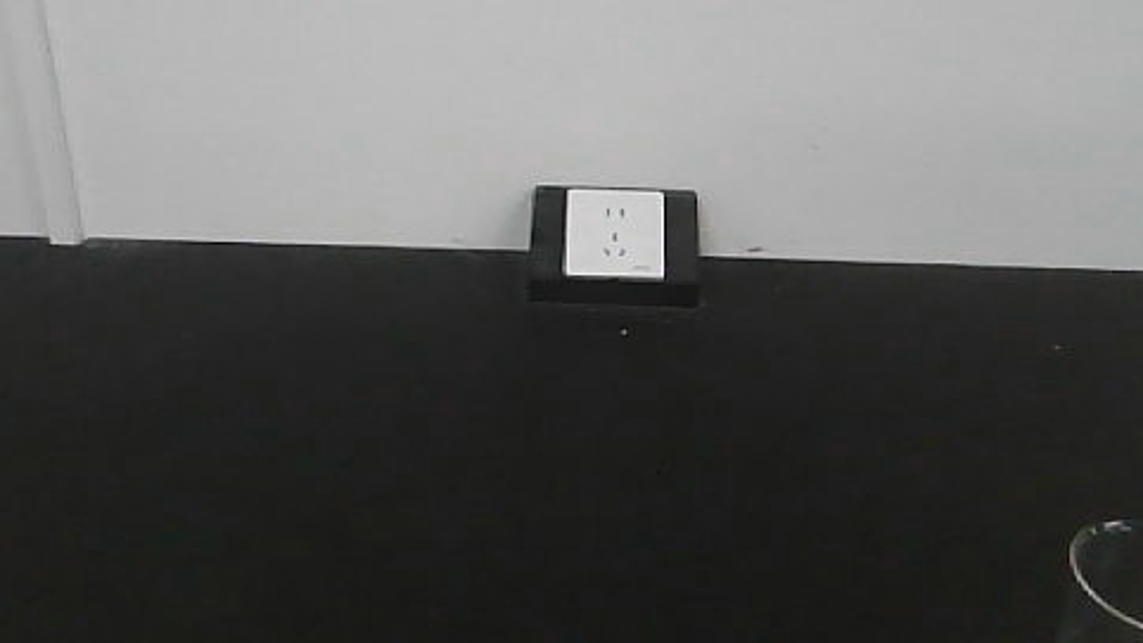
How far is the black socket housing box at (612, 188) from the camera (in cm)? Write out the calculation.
Opposite edges: (532, 188), (693, 188)
Real size ≈ 14.5 cm
Size in the image = 693 − 532 = 161 px
Focal length ≈ 1170 px
Distance from the camera = focal length × real size / size in the image = 1170 × 14.5 / 161 = 105.4 cm
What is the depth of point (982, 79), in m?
0.997
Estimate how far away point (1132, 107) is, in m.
0.996
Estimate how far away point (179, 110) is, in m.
1.042
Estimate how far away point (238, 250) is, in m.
1.078
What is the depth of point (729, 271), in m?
1.058
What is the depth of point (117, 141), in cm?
105.6
